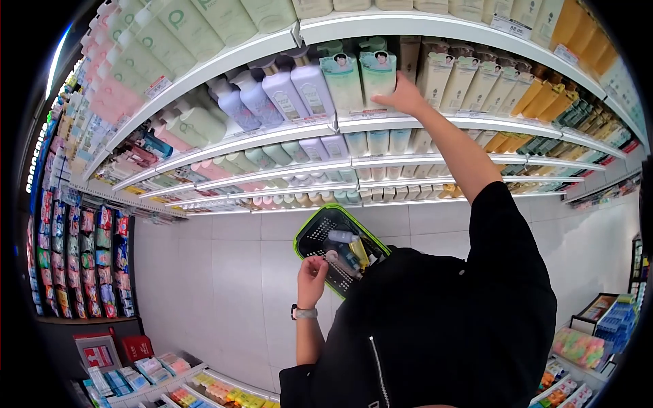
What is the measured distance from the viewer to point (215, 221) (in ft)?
5.42

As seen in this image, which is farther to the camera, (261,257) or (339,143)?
(261,257)

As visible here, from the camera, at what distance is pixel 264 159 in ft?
2.66

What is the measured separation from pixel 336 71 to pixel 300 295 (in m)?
0.54

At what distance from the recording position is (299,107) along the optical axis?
50.4cm

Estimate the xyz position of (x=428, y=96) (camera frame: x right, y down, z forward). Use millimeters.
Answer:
(237, -285, 442)

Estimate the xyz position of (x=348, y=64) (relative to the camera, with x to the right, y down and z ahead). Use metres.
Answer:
(0.025, -0.299, 0.361)

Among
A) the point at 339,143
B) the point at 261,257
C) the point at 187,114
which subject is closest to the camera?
the point at 187,114

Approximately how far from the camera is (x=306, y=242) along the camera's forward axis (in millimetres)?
1207

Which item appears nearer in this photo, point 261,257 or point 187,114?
point 187,114

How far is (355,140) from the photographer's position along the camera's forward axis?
0.71m

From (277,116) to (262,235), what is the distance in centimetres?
123.1

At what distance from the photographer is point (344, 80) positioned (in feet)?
1.36

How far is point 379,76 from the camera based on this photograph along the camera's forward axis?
0.40 metres

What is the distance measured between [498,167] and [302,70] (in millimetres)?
980

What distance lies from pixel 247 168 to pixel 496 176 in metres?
0.89

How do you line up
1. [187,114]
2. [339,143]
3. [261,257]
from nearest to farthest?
[187,114]
[339,143]
[261,257]

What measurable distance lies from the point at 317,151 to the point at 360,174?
361 mm

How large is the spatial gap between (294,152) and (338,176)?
0.37 meters

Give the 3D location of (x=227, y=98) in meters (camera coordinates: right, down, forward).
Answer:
(-0.294, -0.297, 0.456)

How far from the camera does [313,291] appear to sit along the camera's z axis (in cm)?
49.2

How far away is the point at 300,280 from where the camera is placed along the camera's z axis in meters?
0.51
